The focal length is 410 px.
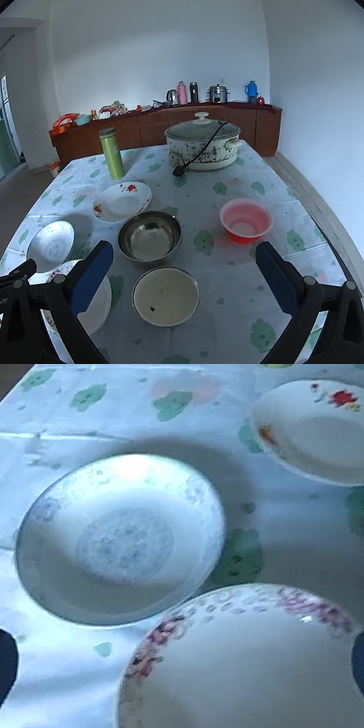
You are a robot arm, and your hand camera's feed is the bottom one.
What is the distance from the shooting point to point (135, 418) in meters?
0.468

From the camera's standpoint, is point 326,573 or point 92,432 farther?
point 92,432

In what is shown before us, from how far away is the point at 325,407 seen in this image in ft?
1.421

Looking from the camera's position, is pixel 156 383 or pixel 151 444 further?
pixel 156 383

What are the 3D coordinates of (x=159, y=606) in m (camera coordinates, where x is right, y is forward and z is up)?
(-0.016, 0.291, -0.044)

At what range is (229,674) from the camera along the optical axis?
27.4 centimetres

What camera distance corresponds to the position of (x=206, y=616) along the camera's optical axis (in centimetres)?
28.3

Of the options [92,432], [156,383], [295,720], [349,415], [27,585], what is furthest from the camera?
[156,383]

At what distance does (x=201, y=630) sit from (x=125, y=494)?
0.156 m

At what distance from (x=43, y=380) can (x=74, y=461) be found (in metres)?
0.231

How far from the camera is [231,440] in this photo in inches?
16.71

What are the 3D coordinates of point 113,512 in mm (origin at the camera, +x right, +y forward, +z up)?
(-64, 369, 31)

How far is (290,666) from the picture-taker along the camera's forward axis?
271 millimetres

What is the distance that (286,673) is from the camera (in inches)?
10.54

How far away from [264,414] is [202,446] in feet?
0.252

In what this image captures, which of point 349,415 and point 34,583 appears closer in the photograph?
point 34,583

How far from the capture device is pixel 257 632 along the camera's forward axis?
290 millimetres

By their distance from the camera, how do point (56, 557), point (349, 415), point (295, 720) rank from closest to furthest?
point (295, 720) → point (56, 557) → point (349, 415)

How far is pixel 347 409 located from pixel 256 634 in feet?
0.976

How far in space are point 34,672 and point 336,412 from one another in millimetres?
416

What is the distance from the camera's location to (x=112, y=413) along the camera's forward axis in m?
0.481

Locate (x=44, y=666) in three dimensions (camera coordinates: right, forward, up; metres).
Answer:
(-0.106, 0.290, -0.094)

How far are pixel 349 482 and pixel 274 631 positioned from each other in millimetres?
161
